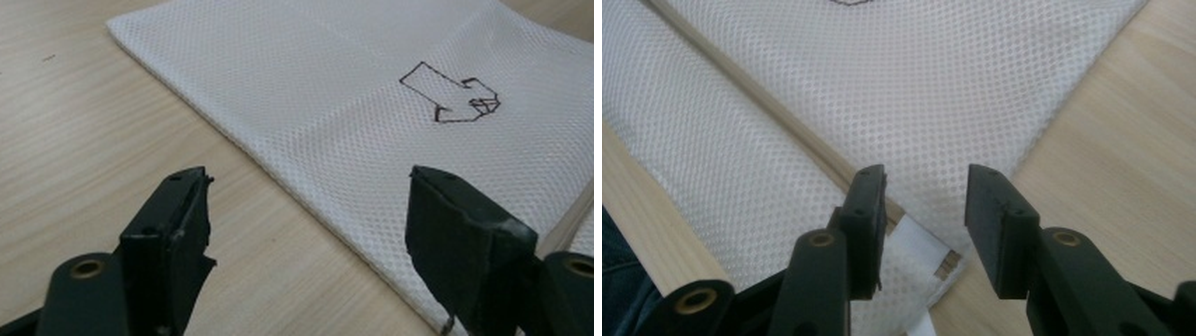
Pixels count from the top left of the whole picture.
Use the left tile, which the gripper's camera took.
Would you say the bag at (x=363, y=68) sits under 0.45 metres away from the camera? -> Yes
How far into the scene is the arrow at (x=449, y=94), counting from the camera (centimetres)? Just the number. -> 28.1
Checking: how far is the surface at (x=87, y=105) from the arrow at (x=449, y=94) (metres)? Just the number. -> 0.247
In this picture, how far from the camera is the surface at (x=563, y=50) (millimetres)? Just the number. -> 343
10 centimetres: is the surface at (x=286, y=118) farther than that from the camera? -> Yes
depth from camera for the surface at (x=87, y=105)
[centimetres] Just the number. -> 23.4
